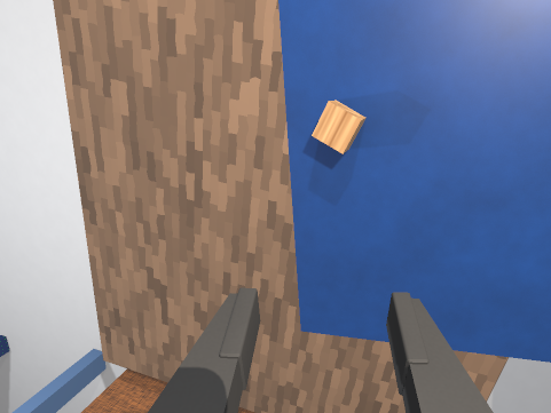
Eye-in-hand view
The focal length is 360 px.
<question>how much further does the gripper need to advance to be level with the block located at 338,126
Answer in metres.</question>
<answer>About 0.256 metres</answer>
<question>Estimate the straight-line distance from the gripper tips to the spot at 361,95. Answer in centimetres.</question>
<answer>About 29.1 centimetres</answer>
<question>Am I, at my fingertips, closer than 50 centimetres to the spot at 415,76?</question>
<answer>Yes</answer>
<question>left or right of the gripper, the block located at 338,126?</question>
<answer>Right</answer>
